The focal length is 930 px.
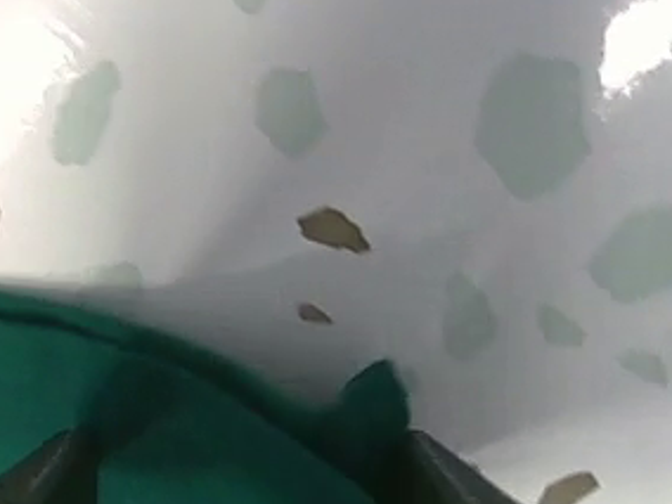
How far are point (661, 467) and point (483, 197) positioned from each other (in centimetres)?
5.5

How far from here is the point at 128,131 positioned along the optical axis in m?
0.129

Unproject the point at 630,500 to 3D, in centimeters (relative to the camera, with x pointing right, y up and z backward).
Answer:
(4.7, -4.0, -15.1)

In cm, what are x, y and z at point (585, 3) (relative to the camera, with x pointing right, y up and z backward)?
(3.0, 2.9, -11.8)

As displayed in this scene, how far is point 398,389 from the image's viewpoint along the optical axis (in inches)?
5.68

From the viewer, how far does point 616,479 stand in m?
0.150

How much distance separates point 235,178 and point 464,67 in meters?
0.034

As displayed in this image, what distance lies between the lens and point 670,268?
13.3cm

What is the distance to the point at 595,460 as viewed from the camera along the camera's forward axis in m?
0.148

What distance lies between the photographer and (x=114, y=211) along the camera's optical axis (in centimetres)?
13.4

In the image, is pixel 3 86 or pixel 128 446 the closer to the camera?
pixel 3 86

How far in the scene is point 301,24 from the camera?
0.121m

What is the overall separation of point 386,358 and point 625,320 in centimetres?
3.5

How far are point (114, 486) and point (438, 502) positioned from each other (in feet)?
0.222

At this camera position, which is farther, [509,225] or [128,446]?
[128,446]

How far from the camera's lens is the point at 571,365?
14.1 centimetres

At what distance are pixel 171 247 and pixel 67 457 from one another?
1.34 inches

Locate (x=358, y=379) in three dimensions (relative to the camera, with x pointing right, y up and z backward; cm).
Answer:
(0.3, -2.0, -14.4)

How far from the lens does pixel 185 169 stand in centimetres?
13.0

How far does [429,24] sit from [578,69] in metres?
0.019

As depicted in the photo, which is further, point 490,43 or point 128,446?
point 128,446
